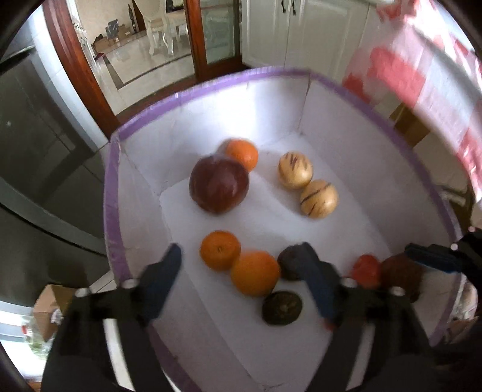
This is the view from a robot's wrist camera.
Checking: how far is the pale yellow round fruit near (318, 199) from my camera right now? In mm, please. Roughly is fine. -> 185 mm.
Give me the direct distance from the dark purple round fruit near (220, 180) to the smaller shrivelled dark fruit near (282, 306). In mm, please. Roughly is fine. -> 135 mm.
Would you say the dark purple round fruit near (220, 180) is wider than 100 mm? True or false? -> False.
